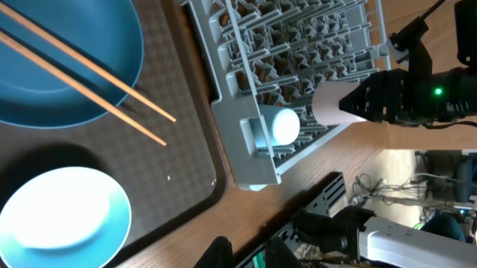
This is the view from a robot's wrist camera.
Input: Is the dark-blue plate located at (21, 97) to your left, gripper-wise?
(A) No
(B) Yes
Output: (B) Yes
